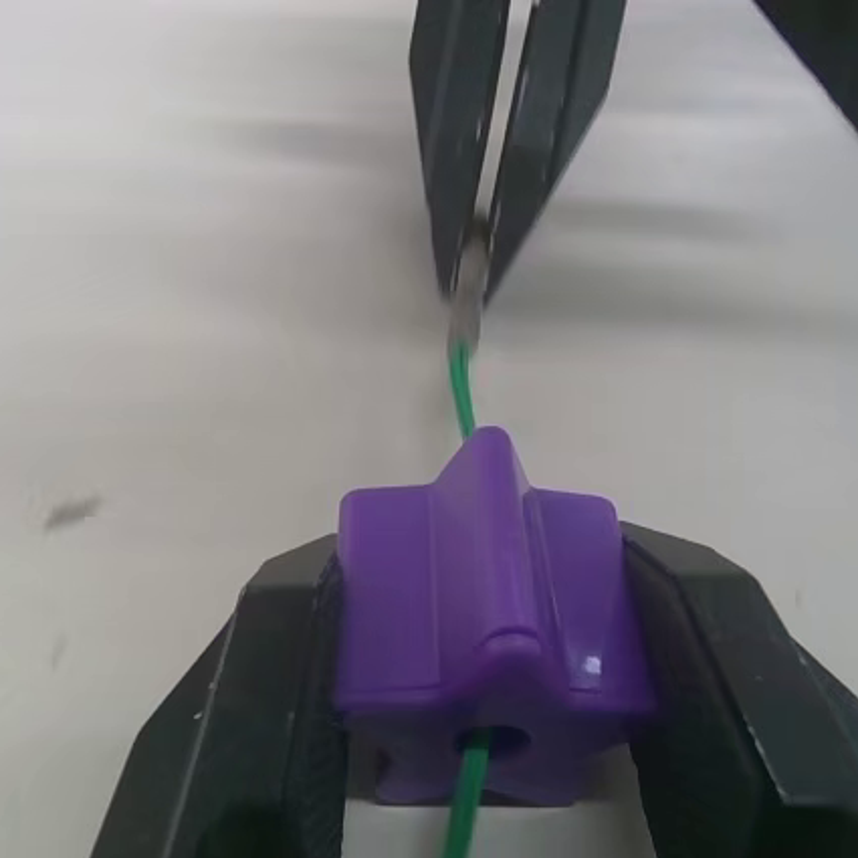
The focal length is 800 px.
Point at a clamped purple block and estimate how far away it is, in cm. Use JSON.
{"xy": [491, 616], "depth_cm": 7.1}
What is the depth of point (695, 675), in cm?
6.8
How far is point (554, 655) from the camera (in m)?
0.072
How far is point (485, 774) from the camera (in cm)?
8.0
